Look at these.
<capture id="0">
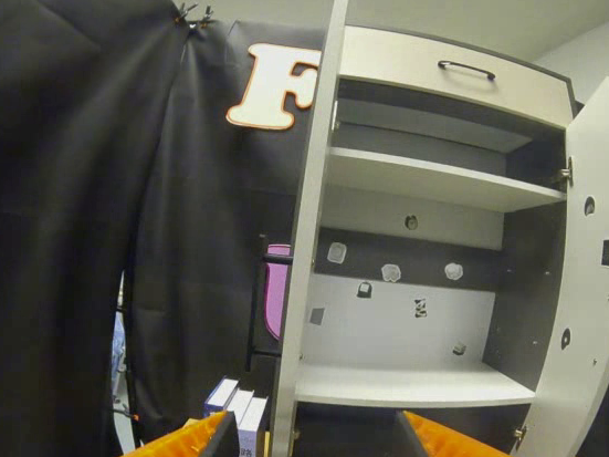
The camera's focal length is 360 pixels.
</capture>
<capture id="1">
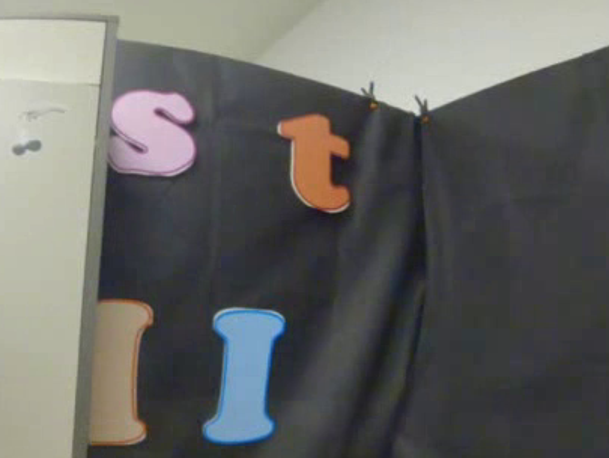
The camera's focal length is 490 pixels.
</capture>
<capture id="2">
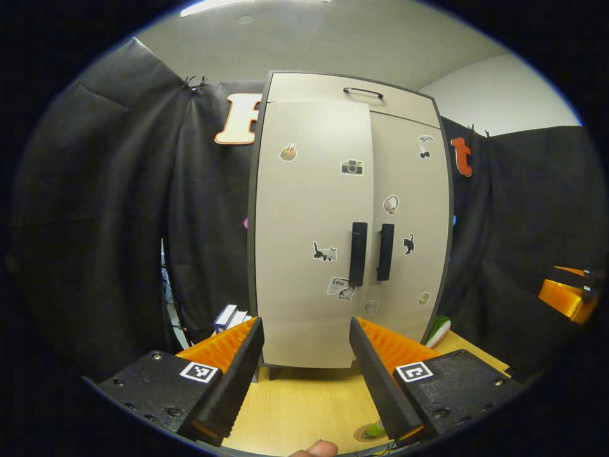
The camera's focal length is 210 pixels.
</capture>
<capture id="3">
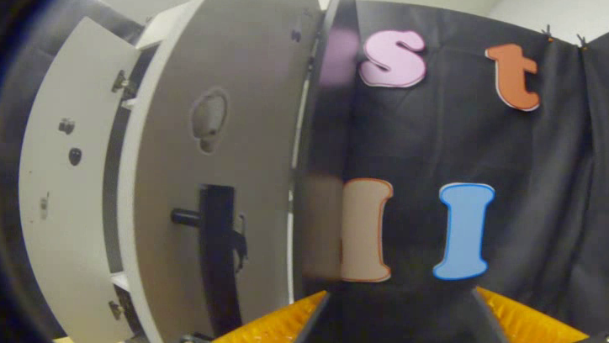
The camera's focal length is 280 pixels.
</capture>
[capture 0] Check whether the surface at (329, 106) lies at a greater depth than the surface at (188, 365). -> no
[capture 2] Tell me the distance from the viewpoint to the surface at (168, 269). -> approximately 678 millimetres
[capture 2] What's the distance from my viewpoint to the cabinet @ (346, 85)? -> approximately 420 millimetres
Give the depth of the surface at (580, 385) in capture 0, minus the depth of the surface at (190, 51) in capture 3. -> 208 millimetres
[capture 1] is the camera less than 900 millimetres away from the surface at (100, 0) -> no
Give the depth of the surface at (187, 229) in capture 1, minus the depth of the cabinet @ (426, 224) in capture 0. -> 167 millimetres
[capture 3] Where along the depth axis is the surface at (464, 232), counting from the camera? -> approximately 619 millimetres
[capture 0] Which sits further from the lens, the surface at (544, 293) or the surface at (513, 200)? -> the surface at (513, 200)
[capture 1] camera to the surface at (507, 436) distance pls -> approximately 884 millimetres
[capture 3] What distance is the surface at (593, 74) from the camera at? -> approximately 464 millimetres
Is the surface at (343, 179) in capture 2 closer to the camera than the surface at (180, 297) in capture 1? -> yes
